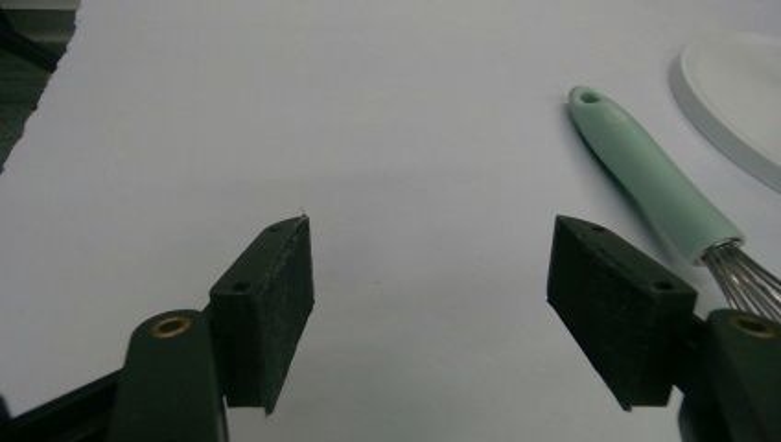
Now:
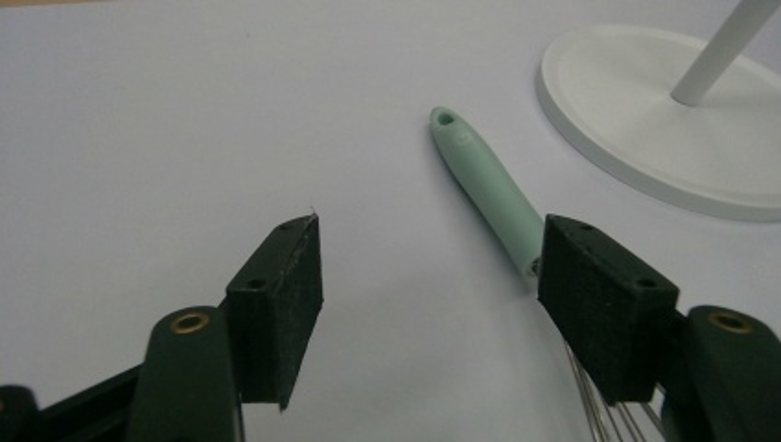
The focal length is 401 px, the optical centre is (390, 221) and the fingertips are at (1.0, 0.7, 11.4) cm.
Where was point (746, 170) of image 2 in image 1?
out of view
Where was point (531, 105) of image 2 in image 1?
[667, 99]
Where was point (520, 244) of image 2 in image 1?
[686, 228]
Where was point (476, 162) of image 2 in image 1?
[631, 142]
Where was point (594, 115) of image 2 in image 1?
[739, 116]
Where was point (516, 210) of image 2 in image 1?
[682, 194]
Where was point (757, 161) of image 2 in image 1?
out of view
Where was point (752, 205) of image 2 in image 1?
out of view
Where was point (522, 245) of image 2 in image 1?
[689, 230]
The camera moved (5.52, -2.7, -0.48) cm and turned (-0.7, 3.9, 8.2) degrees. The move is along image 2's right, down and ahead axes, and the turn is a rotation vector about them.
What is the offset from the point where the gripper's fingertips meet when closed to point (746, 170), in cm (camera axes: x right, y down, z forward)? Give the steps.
In image 1: out of view, so can't triangulate
Depth ≈ 24.6 cm
Right of the camera ≈ 22.1 cm
Down from the camera ≈ -3.2 cm
From the fingertips = (right, down, depth) − fingertips = (22.1, -3.2, 24.6) − (1.0, 0.7, 11.4) = (21.1, -3.9, 13.2) cm
Would closing now pinch that exact spot? no
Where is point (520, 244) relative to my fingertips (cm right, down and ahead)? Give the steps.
In image 1: (686, 228)
Lens distortion: small
Corrected for the turn = (686, 228) rotated by (0.7, -3.9, -8.2) degrees = (644, 184)
Shift in x = 644 − 520 = 124 px
Pixels from centre = 644 − 390 = 254 px
Depth = (focal length × move right − pixels from centre × move ahead) / shift = (401 × 5.52 − 254 × (-0.48)) / 124 = (2213.52 − (-121.92)) / 124 = 2335.44 / 124 = 18.8 cm
Right of the camera = (x − centre x) × depth / focal length = (520 − 390) × 18.8 / 401 = 6.1 cm
Down from the camera = (y − centre y) × depth / focal length = (244 − 221) × 18.8 / 401 = 1.1 cm
From the fingertips = (right, down, depth) − fingertips = (6.1, 1.1, 18.8) − (1.0, 0.7, 11.4) = (5.1, 0.4, 7.4) cm
Would closing now pinch that exact spot? no
